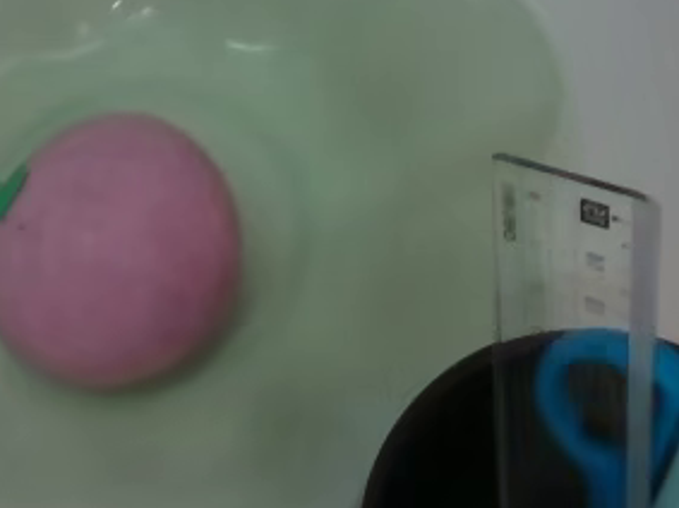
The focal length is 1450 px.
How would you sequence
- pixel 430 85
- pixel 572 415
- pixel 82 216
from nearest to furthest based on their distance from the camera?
pixel 572 415
pixel 82 216
pixel 430 85

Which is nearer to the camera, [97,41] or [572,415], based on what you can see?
[572,415]

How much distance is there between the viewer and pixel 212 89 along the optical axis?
1.327 ft

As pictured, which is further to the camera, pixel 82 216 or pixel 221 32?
pixel 221 32

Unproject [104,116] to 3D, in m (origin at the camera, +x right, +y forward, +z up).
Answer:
(-0.057, 0.350, 0.033)

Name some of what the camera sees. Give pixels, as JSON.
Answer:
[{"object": "clear ruler", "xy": [572, 377]}]

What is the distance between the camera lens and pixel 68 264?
1.076 ft

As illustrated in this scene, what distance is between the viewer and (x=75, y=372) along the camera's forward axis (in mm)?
343

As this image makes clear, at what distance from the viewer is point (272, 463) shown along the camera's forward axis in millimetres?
365

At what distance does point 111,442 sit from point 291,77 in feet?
0.363

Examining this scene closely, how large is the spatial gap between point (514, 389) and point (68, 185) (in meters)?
0.120

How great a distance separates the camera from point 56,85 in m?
0.406

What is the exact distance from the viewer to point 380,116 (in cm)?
38.8

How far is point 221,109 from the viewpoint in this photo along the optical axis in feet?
1.321

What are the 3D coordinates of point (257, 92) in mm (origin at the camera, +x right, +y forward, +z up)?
(-23, 403, 45)

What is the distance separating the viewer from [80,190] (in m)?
0.332

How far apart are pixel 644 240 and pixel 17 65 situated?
23.0 centimetres

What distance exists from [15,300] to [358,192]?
0.329ft
